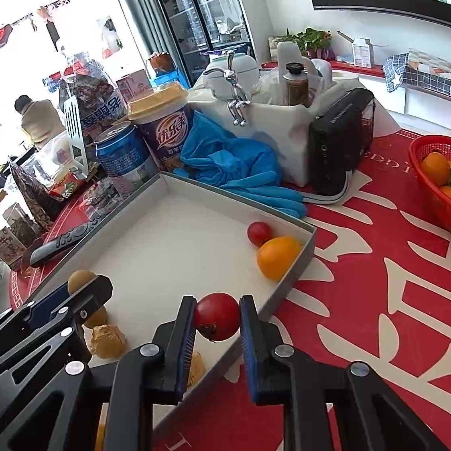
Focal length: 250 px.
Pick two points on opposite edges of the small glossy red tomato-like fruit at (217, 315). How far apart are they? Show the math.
True size ≈ 2.3 cm
Edge pixels: (217, 292), (217, 341)
Size in the image = 341 - 292 = 49 px
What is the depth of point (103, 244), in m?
0.277
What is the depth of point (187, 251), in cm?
25.0
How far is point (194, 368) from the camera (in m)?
0.153
